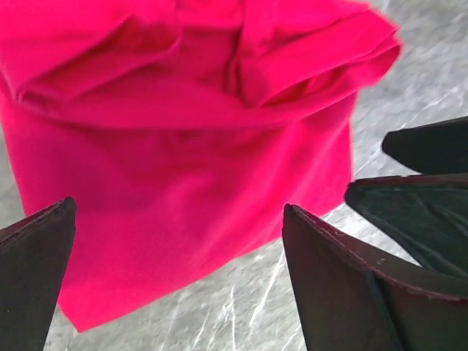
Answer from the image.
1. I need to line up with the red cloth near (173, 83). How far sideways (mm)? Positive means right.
-5
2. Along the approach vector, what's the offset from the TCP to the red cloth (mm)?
73
